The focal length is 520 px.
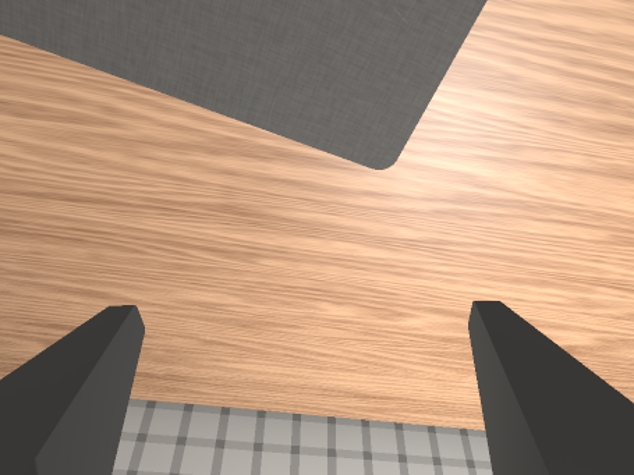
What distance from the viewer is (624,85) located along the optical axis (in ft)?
1.31

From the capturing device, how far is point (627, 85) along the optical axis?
0.40 metres

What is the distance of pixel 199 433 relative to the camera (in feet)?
2.12

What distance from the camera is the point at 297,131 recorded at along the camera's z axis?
1.404 ft

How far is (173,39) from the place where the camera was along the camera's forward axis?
0.38 metres

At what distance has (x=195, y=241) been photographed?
1.647 feet

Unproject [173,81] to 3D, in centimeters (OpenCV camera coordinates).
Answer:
(-10.7, -11.6, 40.4)

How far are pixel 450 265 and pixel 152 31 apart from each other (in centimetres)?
33.3

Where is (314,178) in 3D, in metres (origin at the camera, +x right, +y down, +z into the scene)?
(-0.002, -0.050, 0.456)

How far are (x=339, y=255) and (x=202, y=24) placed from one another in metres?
0.24

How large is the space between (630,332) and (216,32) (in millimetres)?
539

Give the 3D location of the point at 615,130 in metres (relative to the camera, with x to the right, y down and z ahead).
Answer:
(0.244, -0.087, 0.423)

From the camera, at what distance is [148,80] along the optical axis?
403 mm

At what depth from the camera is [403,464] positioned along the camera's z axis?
2.152ft

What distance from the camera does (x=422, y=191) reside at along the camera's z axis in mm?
463
